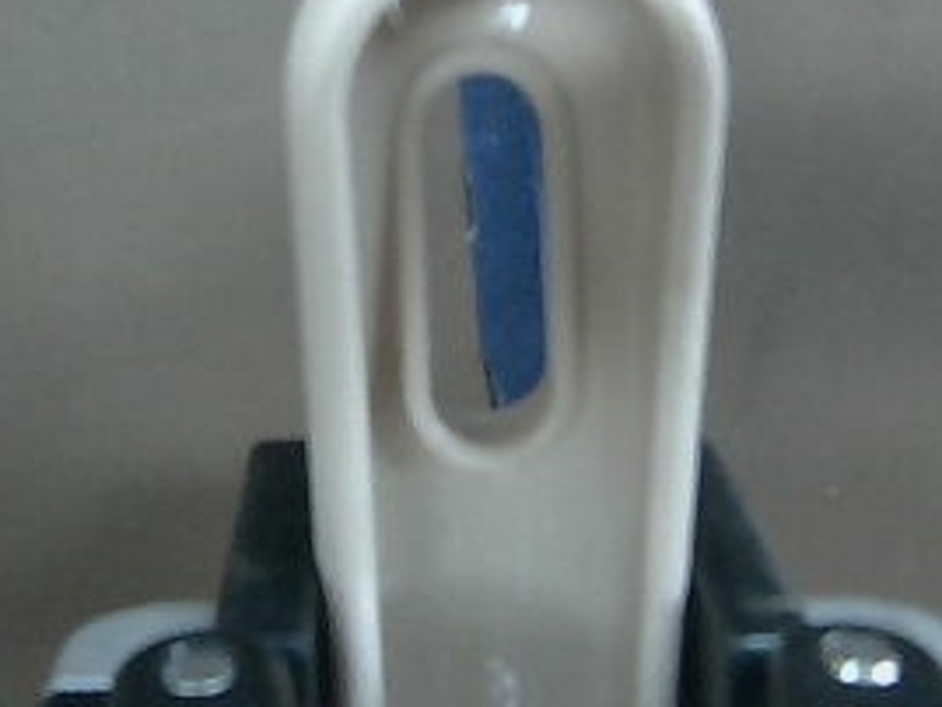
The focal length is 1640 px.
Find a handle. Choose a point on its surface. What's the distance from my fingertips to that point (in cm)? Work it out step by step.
Where the fingertips would meet: at (489, 512), depth ≈ 15.9 cm
Handle: at (502, 554), depth ≈ 15.3 cm
Forward = object depth − fingertip depth = 15.3 − 15.9 = -0.6 cm
Right of the fingertips ≈ 0.1 cm
Down from the fingertips ≈ 0.3 cm
Distance = √(forward² + right² + down²) = √((-0.6)² + 0.1² + 0.3²) = 0.7 cm
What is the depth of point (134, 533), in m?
0.209
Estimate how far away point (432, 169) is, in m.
0.205
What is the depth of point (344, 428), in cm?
13.2
